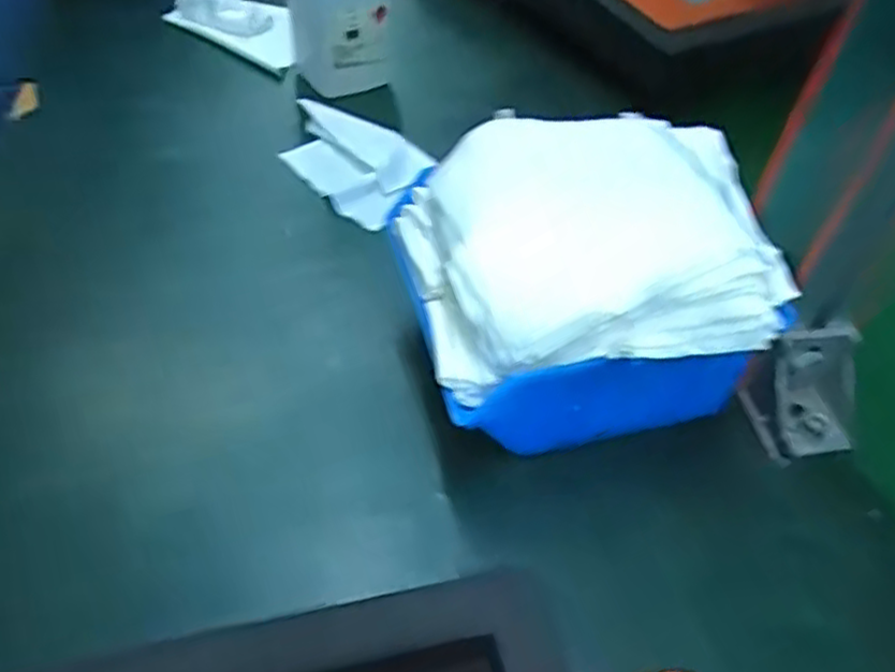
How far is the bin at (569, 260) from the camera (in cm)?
31.3
